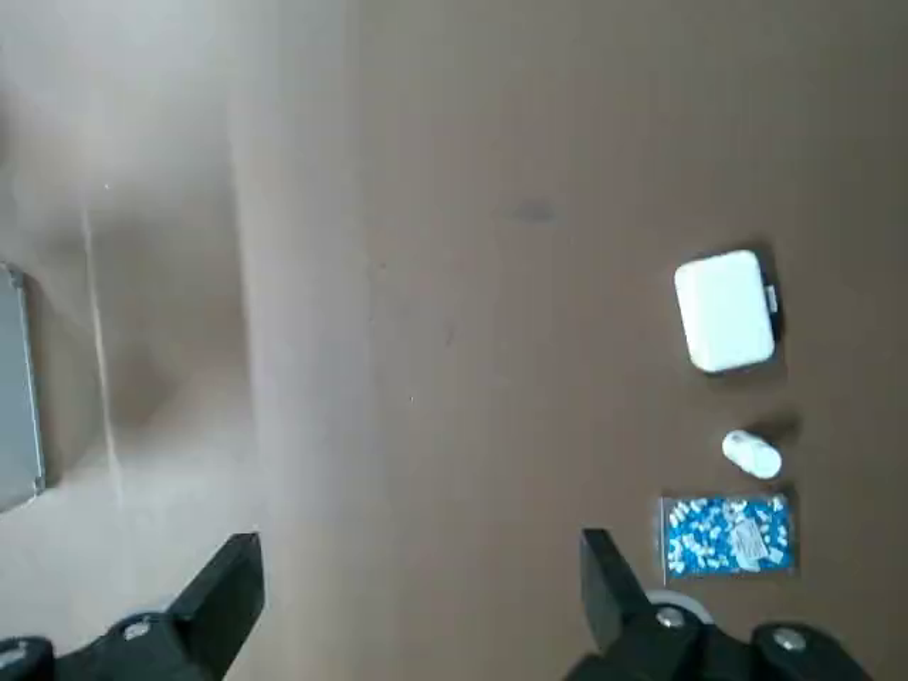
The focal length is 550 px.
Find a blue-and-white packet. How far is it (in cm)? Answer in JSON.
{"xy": [724, 536], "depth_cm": 56.5}
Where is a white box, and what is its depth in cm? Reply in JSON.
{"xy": [727, 311], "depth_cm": 52.3}
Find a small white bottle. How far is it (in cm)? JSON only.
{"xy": [751, 453], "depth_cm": 52.1}
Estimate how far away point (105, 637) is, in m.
0.10
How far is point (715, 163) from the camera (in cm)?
54.2
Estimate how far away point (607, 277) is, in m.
0.56
